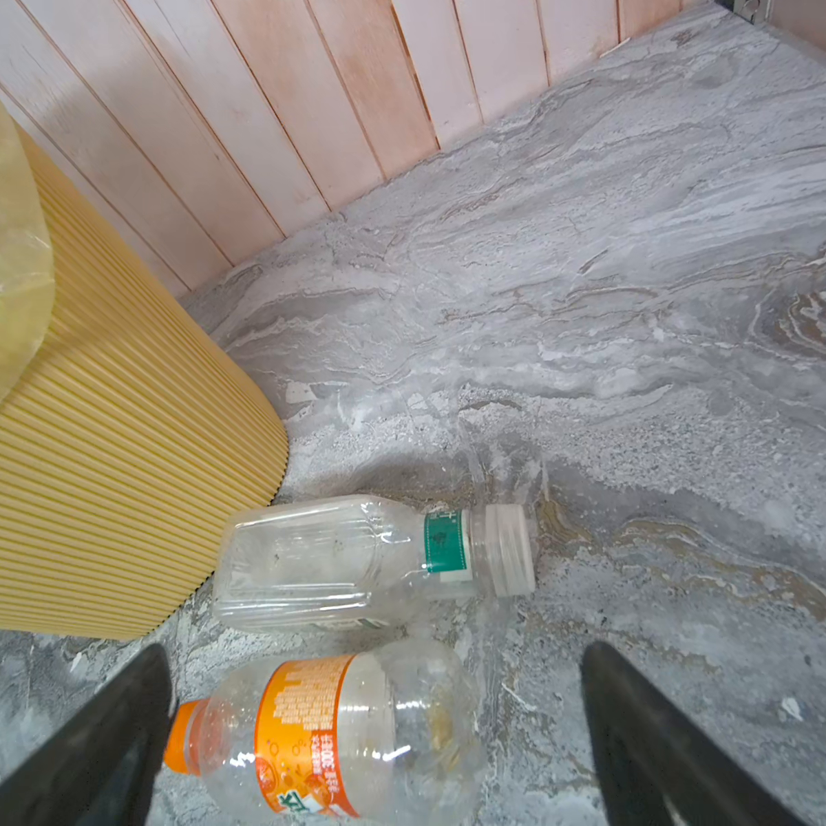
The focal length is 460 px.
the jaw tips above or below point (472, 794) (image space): above
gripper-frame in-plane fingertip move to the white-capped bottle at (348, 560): 17 millimetres left, then 77 millimetres down
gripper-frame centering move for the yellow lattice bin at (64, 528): 169 millimetres left, then 76 millimetres down
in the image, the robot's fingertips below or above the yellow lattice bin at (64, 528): below
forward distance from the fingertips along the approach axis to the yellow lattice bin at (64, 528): 129 millimetres
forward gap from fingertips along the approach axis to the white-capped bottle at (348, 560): 110 millimetres
